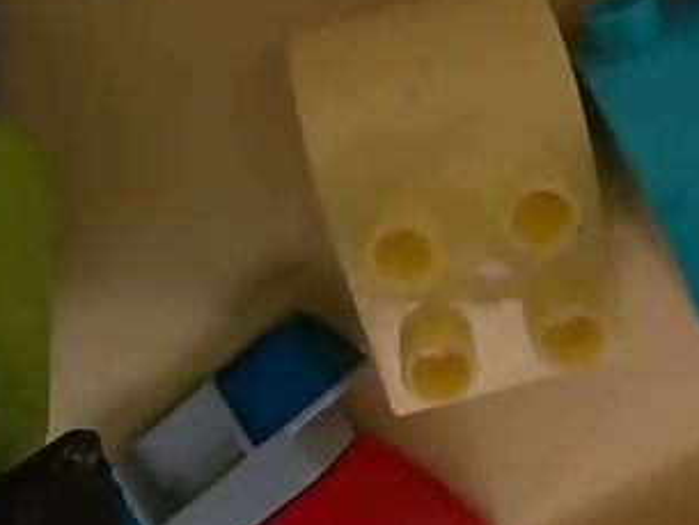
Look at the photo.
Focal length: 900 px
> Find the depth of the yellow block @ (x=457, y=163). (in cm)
10.2 cm
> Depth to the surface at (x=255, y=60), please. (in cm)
11.7 cm
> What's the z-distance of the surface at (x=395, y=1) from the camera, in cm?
11.3 cm
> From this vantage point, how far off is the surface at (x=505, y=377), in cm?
11.4 cm
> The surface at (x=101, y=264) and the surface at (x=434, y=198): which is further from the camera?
The surface at (x=101, y=264)
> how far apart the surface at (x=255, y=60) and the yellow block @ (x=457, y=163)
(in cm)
3.3 cm
